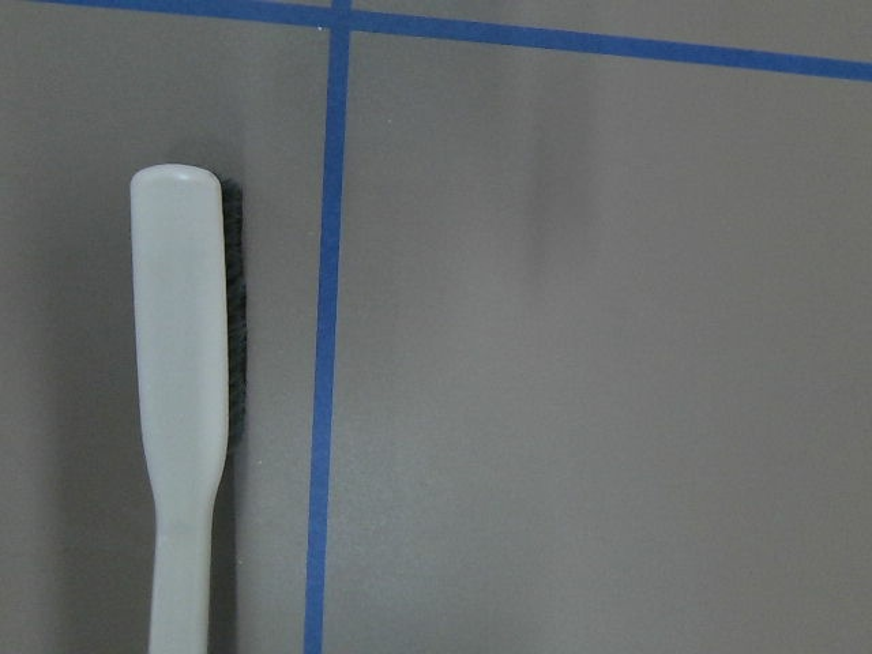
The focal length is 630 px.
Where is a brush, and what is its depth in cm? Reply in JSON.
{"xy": [188, 282], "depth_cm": 28.5}
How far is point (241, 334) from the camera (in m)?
0.327
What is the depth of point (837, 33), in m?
0.339
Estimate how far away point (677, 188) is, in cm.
34.0
